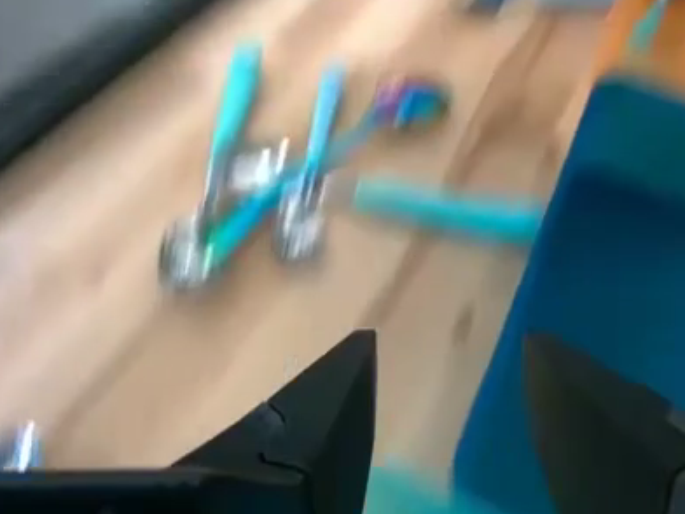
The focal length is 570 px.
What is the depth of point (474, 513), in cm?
19.2
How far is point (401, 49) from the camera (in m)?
0.421
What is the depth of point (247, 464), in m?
0.059
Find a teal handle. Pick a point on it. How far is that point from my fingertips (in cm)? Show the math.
Where the fingertips would meet: at (452, 355), depth ≈ 11.0 cm
Teal handle: at (497, 221), depth ≈ 33.1 cm
Forward = object depth - fingertip depth = 33.1 - 11.0 = 22.1 cm
Right of the fingertips ≈ 4.7 cm
Down from the fingertips ≈ -3.9 cm
Straight-line distance = √(forward² + right² + down²) = √(22.1² + 4.7² + (-3.9)²) = 22.9 cm
